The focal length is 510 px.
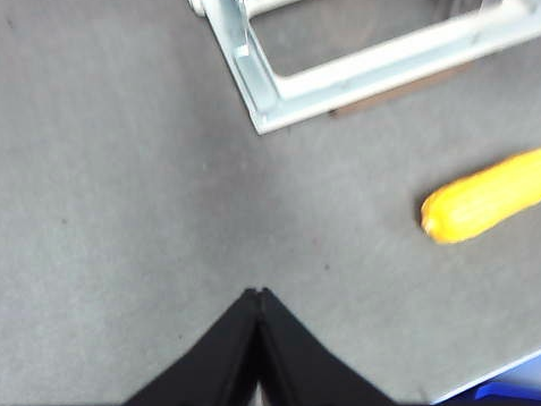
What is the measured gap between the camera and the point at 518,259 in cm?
42.4

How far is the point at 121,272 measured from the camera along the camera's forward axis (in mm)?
435

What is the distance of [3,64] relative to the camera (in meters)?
0.521

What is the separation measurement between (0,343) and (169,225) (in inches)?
6.52

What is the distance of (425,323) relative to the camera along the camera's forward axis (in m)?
0.409

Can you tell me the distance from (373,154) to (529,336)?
19.0 cm

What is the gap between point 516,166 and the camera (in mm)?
415

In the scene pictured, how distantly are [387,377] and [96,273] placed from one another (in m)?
0.250

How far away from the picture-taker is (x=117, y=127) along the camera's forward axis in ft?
1.601

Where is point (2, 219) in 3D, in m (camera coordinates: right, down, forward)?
(-0.240, 0.015, 0.458)

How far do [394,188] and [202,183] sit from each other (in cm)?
16.9

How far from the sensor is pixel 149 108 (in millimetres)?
494

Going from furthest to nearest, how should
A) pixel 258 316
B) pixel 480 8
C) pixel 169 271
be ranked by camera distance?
pixel 480 8, pixel 169 271, pixel 258 316

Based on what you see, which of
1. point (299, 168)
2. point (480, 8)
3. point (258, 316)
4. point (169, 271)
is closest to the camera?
point (258, 316)

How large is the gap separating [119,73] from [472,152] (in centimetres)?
34.3

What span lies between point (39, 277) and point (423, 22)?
0.433m

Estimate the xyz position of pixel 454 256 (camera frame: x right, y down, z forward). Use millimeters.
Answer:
(150, 44, 427)

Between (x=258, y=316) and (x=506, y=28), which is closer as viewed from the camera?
(x=258, y=316)

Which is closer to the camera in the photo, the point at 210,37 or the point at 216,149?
the point at 216,149

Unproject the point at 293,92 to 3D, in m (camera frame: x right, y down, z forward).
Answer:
(0.019, -0.094, 0.436)

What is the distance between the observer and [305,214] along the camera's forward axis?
44.7 centimetres

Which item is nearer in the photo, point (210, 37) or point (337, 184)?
point (337, 184)

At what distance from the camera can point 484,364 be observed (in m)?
0.396
